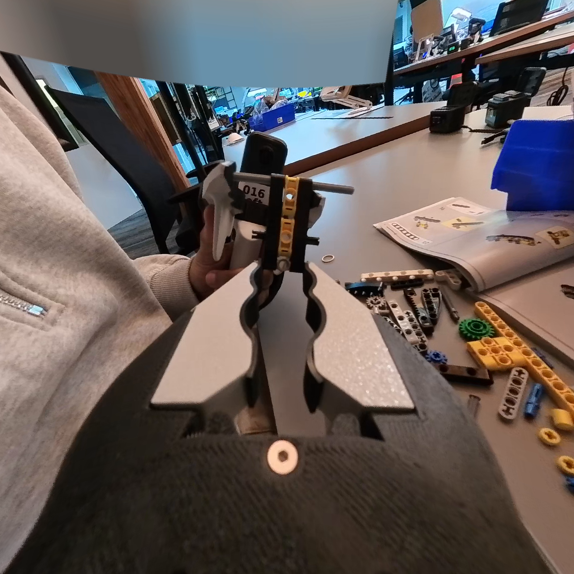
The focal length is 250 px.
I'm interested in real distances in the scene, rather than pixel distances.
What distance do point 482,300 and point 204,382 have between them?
9.45 inches

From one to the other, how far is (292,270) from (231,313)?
0.201ft

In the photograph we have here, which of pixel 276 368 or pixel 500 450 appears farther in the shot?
pixel 276 368

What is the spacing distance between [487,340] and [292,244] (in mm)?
163

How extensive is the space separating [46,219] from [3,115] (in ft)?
0.306

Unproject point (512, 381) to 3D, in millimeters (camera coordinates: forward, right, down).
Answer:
(165, 146, 61)

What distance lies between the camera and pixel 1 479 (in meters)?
0.093

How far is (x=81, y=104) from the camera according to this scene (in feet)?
2.829

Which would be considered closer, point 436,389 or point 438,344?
point 436,389

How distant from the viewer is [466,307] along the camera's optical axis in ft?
0.720

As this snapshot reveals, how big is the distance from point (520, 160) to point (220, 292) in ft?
1.118

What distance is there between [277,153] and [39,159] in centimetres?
19.5

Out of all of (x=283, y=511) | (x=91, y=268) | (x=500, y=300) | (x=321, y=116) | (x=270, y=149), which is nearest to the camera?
(x=283, y=511)

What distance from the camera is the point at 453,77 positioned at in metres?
2.870

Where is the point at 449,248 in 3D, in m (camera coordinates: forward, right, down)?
(0.258, 0.166, -0.039)

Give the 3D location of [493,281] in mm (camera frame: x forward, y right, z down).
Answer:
(216, 176, -4)

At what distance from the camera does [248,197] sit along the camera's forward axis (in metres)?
0.279

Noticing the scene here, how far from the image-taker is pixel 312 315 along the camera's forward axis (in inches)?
4.18

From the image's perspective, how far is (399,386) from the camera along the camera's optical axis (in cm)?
6.8

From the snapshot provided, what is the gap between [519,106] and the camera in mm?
521

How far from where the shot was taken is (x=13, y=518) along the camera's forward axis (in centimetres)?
9.8

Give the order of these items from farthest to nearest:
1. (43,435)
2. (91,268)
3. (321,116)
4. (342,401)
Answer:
1. (321,116)
2. (91,268)
3. (43,435)
4. (342,401)

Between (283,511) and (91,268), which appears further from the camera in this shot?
(91,268)
